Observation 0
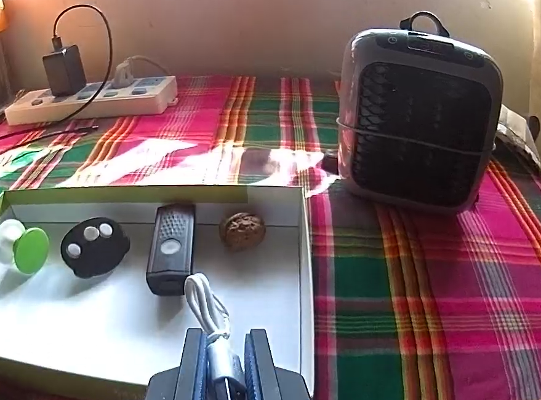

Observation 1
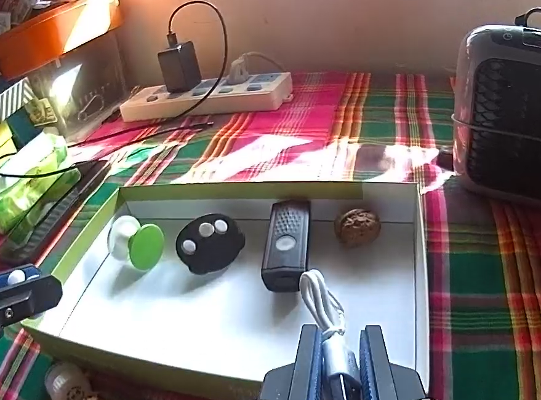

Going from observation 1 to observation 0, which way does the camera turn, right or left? Right
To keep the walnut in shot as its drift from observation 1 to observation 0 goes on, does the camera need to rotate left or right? Left
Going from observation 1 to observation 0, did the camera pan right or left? Right
